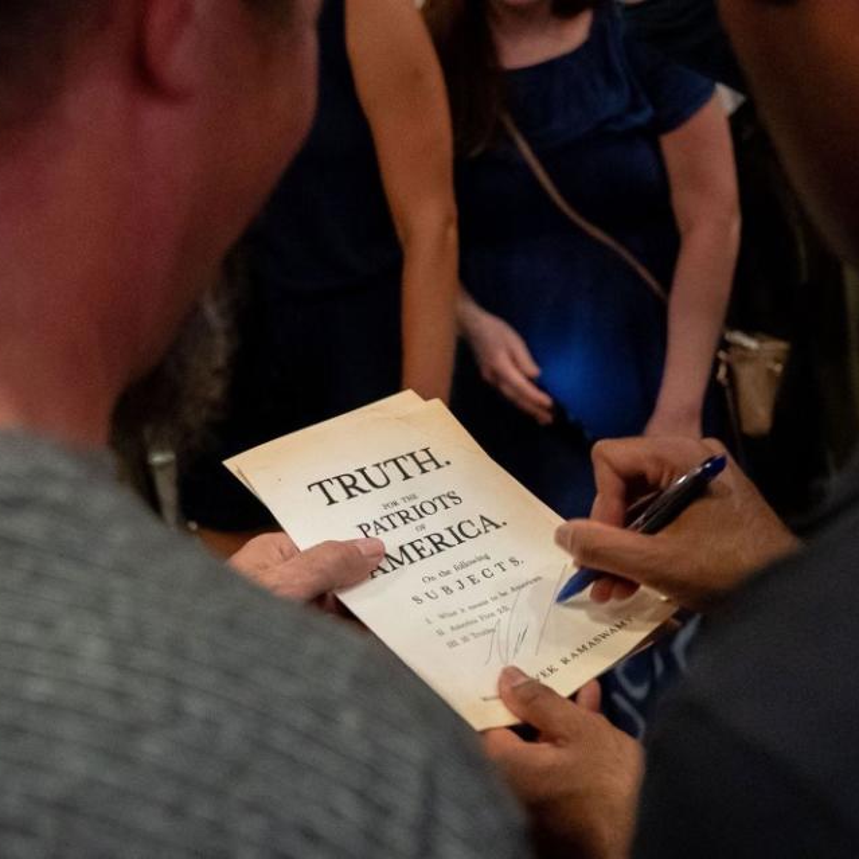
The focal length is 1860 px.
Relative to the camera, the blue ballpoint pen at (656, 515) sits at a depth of 1.2 m.
